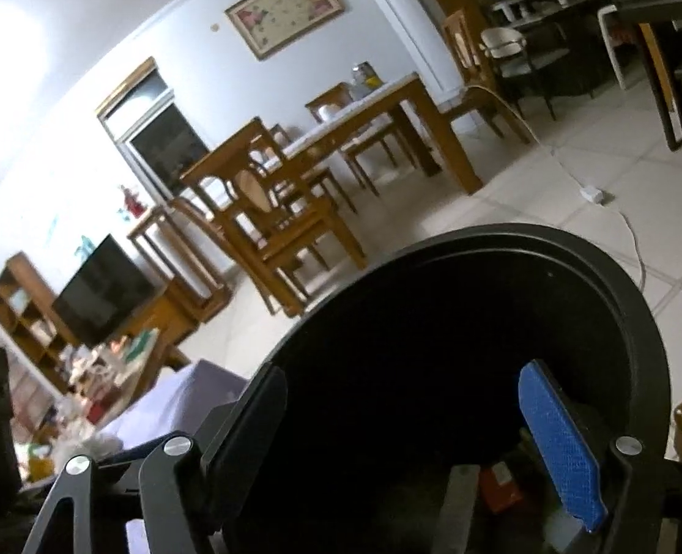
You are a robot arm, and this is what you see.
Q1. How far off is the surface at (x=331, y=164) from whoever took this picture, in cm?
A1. It's roughly 335.8cm from the lens.

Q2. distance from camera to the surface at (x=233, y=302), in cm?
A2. 319.2cm.

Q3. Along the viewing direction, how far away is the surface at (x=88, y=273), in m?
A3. 3.101m or so.

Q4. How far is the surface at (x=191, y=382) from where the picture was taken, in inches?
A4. Approximately 16.6in.

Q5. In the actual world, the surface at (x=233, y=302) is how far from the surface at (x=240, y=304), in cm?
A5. They're about 17.5cm apart.

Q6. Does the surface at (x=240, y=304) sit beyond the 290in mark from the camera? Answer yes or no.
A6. No.

